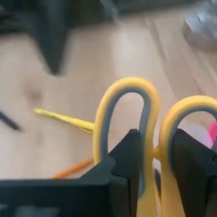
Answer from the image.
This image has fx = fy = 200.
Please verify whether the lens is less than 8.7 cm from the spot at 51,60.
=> No.
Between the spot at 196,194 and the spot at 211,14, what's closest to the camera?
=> The spot at 196,194.
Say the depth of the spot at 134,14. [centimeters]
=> 47.4 cm.
